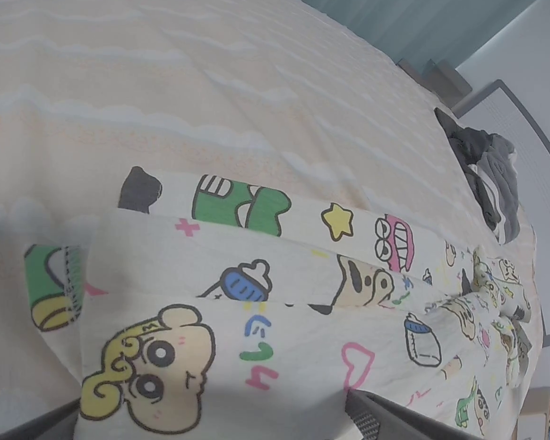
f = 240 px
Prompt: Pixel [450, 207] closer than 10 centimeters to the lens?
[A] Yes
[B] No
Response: [B] No

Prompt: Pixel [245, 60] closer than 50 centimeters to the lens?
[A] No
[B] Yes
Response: [B] Yes

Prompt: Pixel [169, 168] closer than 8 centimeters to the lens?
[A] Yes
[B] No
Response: [B] No

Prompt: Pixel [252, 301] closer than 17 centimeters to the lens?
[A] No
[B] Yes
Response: [B] Yes

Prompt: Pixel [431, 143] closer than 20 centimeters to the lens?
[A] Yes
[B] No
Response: [B] No

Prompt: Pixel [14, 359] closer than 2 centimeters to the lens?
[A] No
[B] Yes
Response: [A] No

